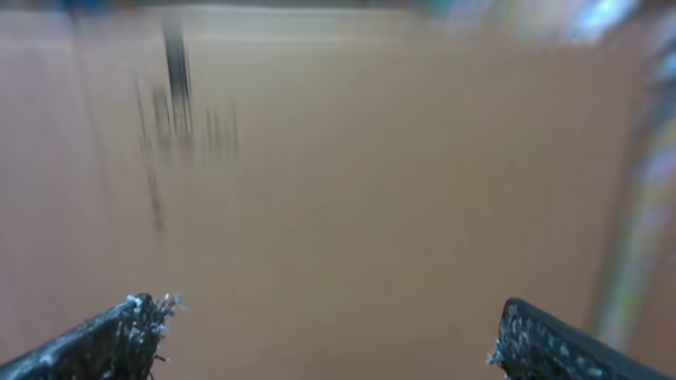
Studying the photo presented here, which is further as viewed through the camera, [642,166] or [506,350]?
[642,166]

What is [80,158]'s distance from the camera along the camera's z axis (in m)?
0.388

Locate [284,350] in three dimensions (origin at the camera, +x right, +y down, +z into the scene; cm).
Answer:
(-7.2, 23.3, 48.8)

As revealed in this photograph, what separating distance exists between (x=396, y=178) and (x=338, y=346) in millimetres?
260

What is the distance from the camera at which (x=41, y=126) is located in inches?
14.74

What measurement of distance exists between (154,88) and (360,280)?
1.150 ft

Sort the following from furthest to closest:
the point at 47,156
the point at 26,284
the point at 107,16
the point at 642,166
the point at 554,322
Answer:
the point at 642,166 → the point at 26,284 → the point at 47,156 → the point at 107,16 → the point at 554,322

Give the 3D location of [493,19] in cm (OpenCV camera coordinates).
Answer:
(19.2, -20.5, 41.2)

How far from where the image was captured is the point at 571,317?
0.547 meters

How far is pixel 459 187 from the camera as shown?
1.522ft

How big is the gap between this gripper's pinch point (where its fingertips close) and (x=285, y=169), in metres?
0.340

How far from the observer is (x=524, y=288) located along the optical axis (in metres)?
0.518

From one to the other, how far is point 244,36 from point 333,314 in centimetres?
37.5

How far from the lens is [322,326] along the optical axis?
1.597ft

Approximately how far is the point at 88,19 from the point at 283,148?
0.242 m

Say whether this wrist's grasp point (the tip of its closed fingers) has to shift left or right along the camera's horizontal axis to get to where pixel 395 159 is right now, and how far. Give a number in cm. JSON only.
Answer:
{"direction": "right", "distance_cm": 7.8}

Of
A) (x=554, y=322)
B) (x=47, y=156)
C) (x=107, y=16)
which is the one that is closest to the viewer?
(x=554, y=322)

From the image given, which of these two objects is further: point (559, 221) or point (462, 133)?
point (559, 221)

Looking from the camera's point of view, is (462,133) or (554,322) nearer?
(554,322)

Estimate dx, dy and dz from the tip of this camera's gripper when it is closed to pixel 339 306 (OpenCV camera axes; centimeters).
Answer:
(0.7, 13.2, 38.7)

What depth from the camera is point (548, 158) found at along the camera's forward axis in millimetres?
471

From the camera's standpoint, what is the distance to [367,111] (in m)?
0.422

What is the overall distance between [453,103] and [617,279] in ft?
1.295

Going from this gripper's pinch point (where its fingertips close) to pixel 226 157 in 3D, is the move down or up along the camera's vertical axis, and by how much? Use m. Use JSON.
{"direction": "up", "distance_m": 0.072}

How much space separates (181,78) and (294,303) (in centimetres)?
31.7

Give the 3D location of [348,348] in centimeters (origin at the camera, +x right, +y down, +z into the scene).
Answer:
(1.9, 23.6, 50.2)

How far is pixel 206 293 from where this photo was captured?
45.0 centimetres
